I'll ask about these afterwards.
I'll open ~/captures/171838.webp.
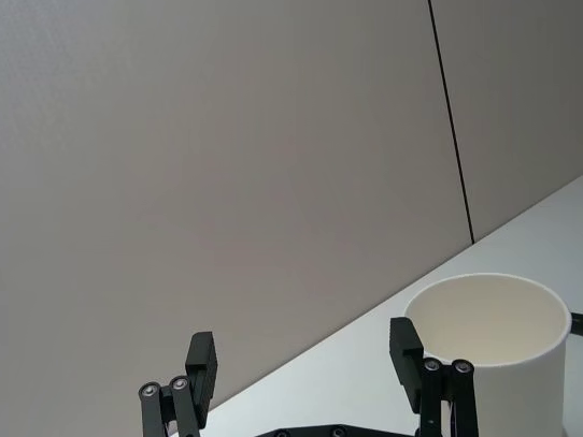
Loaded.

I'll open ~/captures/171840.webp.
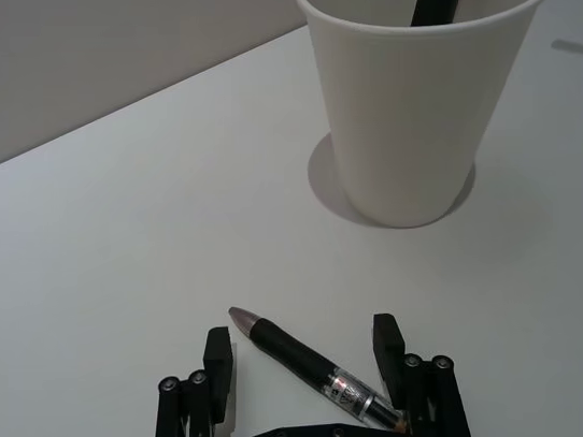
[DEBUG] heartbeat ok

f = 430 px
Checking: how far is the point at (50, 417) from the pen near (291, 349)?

11.0 cm

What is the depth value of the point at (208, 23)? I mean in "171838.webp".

33.9 cm

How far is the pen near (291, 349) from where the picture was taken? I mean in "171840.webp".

17.7 cm

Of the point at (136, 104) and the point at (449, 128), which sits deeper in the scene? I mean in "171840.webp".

the point at (136, 104)

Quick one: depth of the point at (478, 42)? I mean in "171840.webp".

12.3 cm

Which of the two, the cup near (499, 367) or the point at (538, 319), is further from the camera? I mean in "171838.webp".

the point at (538, 319)

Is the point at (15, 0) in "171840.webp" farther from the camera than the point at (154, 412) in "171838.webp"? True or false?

true

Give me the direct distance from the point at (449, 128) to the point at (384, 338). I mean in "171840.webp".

8.4 cm

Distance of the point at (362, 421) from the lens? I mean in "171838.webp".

34.9 cm

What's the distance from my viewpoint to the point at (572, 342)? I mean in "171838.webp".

35.4 cm

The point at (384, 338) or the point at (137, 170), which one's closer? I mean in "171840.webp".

the point at (384, 338)

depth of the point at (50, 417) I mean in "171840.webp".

18.5 cm

